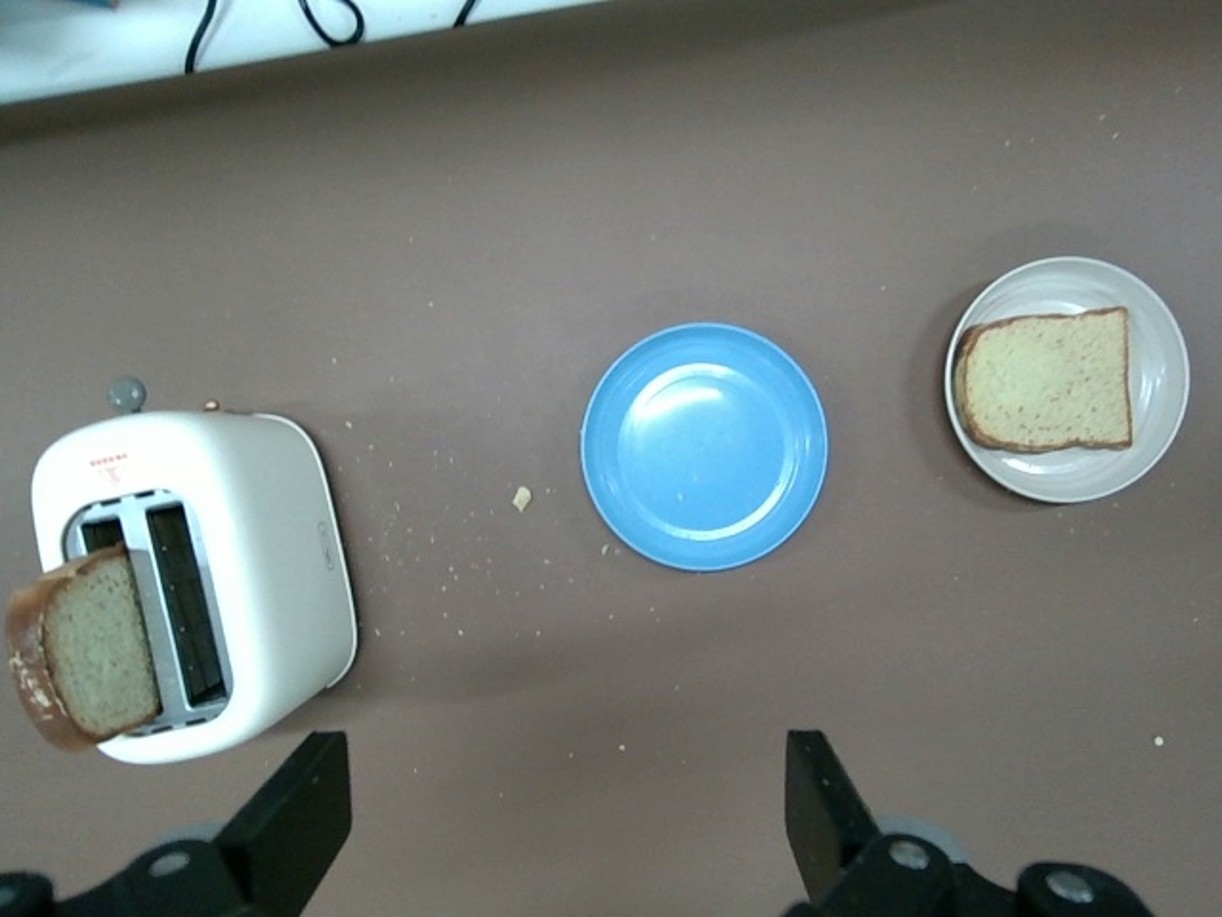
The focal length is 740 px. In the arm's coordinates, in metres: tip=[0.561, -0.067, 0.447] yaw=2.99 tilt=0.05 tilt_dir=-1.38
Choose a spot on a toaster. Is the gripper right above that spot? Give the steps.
Toaster: pixel (270, 553)
Going straight down, the gripper lands at: (615, 522)
Offset right in the image ≈ -0.226 m
Offset up in the image ≈ -0.003 m
Image right, in the arm's axes = (cos(yaw), sin(yaw)) = (cos(2.99), sin(2.99)) = (-0.989, 0.151)
Image up, in the arm's axes = (-sin(yaw), cos(yaw)) = (-0.151, -0.989)
Move = offset right * image right + offset up * image up = -0.226 * (-0.989, 0.151) + (-0.003) * (-0.151, -0.989) = (0.224, -0.031) m
New position = tip + move = (0.561, -0.067) + (0.224, -0.031) = (0.785, -0.098) m
Distance to move = sqrt(0.224^2 + (-0.031)^2) = 0.226 m
Lined up (within 0.02 m)? 0.226 >= 0.02, so no
